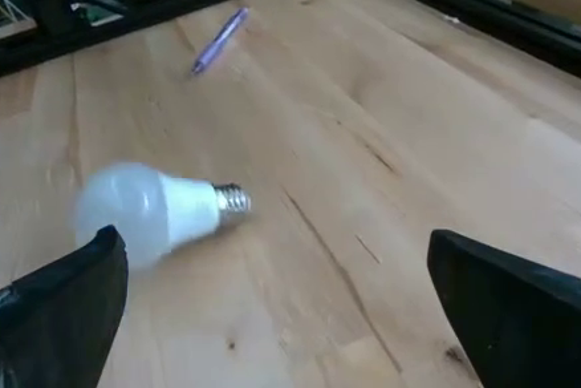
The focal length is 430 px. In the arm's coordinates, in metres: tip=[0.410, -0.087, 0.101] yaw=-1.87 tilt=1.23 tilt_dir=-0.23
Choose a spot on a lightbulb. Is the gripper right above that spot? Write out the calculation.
Lightbulb: at (158, 207)
Where the gripper would land: below the image
Offset right in the image: about -0.064 m
Offset up in the image: about 0.085 m
Image right, in the arm's axes = (cos(yaw), sin(yaw)) = (cos(-1.87), sin(-1.87)) = (-0.295, -0.956)
Image up, in the arm's axes = (-sin(yaw), cos(yaw)) = (0.956, -0.295)
Move = offset right * image right + offset up * image up = -0.064 * (-0.295, -0.956) + 0.085 * (0.956, -0.295) = (0.100, 0.036) m
New position = tip + move = (0.410, -0.087) + (0.100, 0.036) = (0.510, -0.051) m
Length of the move = sqrt(0.100^2 + 0.036^2) = 0.106 m
Lined up (within 0.02 m)? 0.106 >= 0.02, so no
